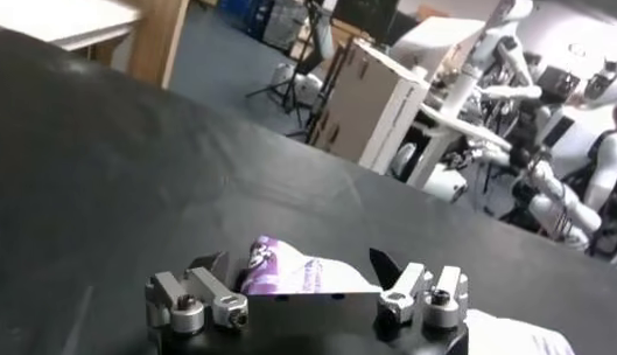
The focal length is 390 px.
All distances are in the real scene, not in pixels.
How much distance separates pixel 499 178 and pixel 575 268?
432.4cm

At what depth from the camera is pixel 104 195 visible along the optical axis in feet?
1.00

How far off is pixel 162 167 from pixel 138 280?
153 millimetres

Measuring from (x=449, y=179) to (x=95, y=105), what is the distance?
291.5 cm

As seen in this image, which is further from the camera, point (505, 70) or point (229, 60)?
point (229, 60)

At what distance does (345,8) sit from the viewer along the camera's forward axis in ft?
6.99

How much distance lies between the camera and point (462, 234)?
21.90 inches

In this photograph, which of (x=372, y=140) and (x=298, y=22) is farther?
(x=298, y=22)

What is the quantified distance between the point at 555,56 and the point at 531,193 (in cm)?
512.4

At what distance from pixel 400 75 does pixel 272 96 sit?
104.35 inches

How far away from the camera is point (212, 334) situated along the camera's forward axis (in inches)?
5.86

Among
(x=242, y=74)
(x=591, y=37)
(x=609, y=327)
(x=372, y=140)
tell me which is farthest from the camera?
(x=591, y=37)

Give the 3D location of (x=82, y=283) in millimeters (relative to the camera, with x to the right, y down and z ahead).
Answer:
(-141, 66, 231)

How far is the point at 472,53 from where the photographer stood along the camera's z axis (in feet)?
9.27

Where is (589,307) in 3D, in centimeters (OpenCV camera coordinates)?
(36.6, 16.9, 52.3)

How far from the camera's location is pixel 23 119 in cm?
34.6

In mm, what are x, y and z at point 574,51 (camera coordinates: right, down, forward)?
(3984, -1883, 5890)

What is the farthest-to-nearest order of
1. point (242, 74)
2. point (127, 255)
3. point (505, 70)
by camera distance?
point (242, 74) > point (505, 70) > point (127, 255)

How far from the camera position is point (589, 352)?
1.400 feet

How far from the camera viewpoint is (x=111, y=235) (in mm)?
275

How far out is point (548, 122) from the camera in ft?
6.54

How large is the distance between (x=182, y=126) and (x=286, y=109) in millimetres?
3174

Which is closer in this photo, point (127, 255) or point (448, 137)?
point (127, 255)
